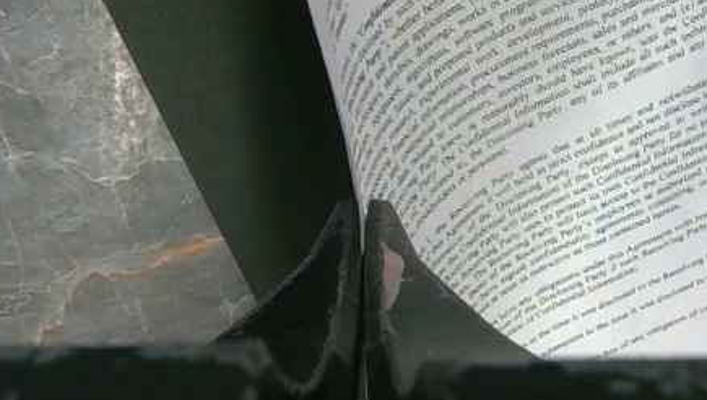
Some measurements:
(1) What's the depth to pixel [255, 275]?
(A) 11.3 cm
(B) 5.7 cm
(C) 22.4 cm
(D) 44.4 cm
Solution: (C)
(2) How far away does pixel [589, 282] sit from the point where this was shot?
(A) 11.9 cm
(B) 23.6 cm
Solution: (B)
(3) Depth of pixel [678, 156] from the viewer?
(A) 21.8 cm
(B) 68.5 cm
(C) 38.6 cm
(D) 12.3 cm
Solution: (A)
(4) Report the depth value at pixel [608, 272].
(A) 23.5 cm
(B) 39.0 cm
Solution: (A)
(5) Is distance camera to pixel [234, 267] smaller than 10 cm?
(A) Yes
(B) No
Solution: (B)
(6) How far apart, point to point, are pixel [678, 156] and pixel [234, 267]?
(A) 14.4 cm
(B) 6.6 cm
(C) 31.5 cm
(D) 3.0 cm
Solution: (A)
